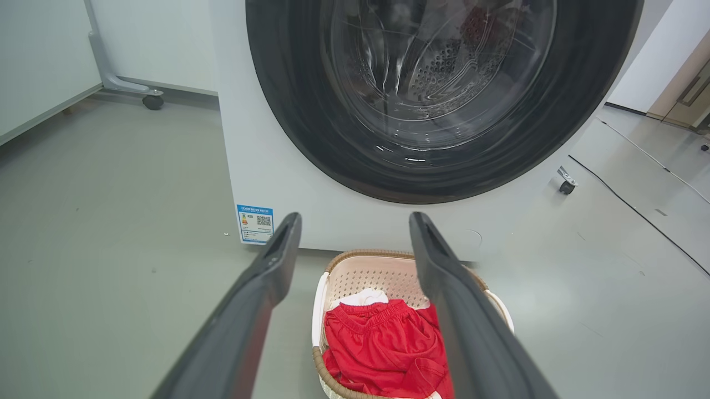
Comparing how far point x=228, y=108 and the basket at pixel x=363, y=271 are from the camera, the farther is the basket at pixel x=363, y=271.
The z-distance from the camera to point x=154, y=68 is 1.030 m.
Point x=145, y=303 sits 0.483 m from the camera.
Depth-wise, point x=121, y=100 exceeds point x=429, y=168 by 0.562 m.
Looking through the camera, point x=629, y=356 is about 0.657 m away.
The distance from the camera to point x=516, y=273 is 0.779 m.
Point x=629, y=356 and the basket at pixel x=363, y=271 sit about 0.768 m from each other.
